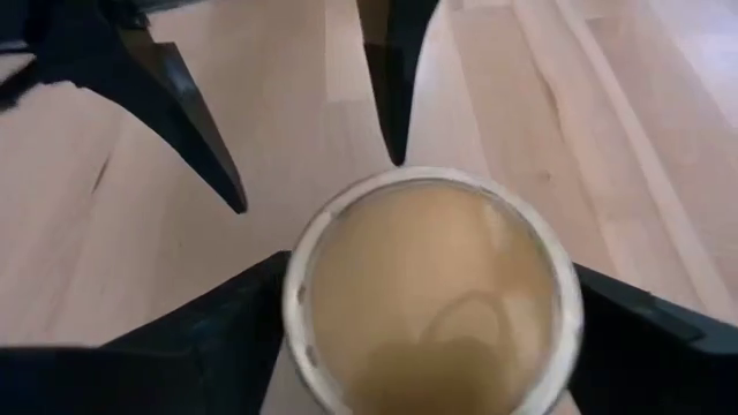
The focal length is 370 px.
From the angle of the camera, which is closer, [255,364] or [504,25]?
[255,364]

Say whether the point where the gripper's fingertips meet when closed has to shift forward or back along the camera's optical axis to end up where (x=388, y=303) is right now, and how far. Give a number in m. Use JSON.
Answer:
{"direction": "back", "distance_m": 0.028}

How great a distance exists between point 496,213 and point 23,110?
0.34 meters

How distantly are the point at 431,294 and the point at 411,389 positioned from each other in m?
0.02

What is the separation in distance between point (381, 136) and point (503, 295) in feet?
0.54

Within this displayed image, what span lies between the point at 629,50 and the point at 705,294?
16.7 centimetres

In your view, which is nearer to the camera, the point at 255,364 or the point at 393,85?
the point at 255,364

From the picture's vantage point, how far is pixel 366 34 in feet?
0.51

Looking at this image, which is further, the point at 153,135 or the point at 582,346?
the point at 153,135

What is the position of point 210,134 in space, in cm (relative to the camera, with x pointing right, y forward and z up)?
(-6.1, 14.5, 2.9)

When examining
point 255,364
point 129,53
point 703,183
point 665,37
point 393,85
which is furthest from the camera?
point 665,37

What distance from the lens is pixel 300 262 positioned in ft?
0.28

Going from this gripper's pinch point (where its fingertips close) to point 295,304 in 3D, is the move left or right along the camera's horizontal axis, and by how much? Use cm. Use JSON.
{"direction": "left", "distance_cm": 2.6}

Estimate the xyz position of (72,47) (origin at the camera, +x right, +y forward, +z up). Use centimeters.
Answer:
(-8.4, 10.5, 4.5)

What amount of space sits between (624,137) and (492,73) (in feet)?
0.29

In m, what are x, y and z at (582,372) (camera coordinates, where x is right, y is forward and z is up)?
(0.047, 0.081, -0.036)

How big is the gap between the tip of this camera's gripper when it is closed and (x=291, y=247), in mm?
106

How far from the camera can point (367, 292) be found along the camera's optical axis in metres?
0.08

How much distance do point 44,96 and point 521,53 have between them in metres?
0.35

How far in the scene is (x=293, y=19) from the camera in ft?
0.96

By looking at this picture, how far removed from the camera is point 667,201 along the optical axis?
0.644ft

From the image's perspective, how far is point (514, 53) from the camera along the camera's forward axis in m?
0.26

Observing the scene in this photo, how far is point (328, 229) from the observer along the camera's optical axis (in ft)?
0.28

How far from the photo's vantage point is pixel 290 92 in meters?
0.26

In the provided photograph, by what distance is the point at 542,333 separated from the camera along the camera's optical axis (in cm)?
7.8

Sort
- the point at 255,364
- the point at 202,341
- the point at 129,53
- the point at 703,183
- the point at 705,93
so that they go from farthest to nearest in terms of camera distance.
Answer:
the point at 705,93, the point at 703,183, the point at 129,53, the point at 255,364, the point at 202,341

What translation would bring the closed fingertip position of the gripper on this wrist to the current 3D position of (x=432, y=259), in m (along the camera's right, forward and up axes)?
(0.004, -0.025, 0.007)
